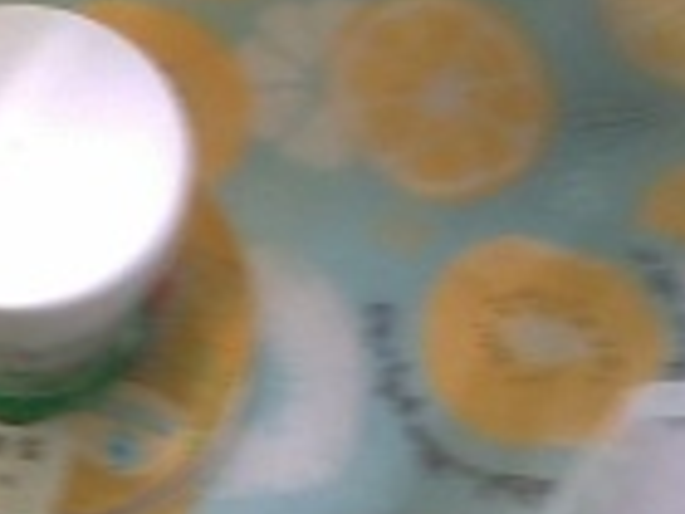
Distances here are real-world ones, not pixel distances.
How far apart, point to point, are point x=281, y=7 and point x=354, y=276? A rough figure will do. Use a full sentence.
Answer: The distance separating point x=281, y=7 and point x=354, y=276 is roughly 0.06 m.
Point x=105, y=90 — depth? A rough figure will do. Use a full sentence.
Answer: Point x=105, y=90 appears at a camera distance of 0.13 m.
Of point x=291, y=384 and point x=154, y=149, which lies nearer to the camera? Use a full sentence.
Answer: In the depth comparison of point x=291, y=384 and point x=154, y=149, the closer one is point x=154, y=149.
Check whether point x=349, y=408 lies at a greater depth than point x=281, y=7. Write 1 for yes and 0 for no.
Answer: 0
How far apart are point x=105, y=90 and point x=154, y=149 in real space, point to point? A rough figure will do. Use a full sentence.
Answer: The actual distance between point x=105, y=90 and point x=154, y=149 is close to 0.01 m.
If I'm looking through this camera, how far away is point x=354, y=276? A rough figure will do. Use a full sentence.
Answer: The range from the camera to point x=354, y=276 is 0.21 m.
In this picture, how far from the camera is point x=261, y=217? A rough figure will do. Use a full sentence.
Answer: The z-distance from the camera to point x=261, y=217 is 0.21 m.
